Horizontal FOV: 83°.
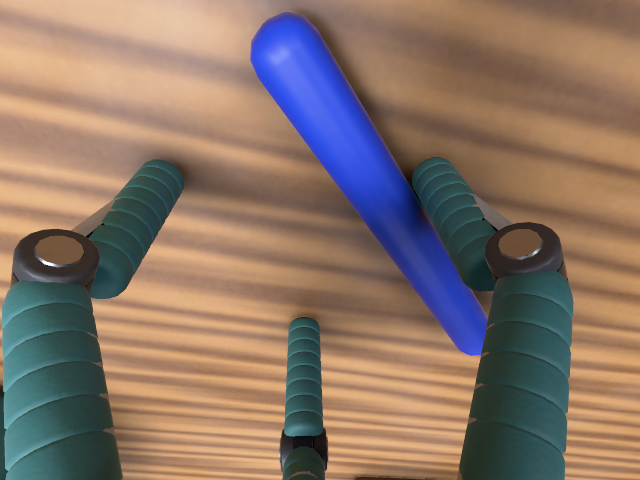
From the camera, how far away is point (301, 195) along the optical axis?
0.403ft

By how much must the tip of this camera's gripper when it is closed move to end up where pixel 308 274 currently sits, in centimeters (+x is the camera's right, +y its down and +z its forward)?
(0.2, 1.2, 1.6)

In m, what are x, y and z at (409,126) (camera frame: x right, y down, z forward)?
(0.027, -0.034, 0.109)

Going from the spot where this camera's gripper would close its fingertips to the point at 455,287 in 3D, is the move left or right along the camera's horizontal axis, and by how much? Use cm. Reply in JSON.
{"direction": "right", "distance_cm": 5.5}

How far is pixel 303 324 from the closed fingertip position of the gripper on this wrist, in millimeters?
43

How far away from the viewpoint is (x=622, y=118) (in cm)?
11.0

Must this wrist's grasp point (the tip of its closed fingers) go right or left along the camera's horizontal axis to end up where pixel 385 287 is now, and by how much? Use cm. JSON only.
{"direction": "right", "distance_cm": 3.4}

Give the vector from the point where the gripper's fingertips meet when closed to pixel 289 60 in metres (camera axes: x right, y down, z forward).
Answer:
(0.000, -0.042, -0.049)

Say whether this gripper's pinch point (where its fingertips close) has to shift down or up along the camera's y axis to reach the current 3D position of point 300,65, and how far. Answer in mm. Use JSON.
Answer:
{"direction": "up", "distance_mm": 41}

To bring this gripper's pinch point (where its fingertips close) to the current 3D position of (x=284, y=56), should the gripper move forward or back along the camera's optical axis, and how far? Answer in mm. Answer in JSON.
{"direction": "back", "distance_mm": 49}

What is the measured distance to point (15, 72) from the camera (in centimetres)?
9.7

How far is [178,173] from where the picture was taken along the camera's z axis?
113 mm

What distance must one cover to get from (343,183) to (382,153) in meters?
0.013

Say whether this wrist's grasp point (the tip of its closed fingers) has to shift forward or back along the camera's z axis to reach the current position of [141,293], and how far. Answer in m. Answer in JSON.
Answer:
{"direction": "forward", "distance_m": 0.020}

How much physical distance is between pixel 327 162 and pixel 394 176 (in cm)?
2.0

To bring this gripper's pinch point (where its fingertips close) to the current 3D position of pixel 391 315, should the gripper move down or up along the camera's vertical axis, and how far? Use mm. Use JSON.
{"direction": "down", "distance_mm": 32}

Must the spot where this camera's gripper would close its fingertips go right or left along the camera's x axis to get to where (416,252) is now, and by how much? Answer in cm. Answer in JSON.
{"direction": "right", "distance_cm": 3.8}

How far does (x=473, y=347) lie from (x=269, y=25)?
137mm

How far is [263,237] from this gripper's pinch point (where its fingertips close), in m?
0.015

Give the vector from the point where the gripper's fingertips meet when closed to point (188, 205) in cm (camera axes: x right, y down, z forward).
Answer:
(-3.8, -1.4, -0.6)
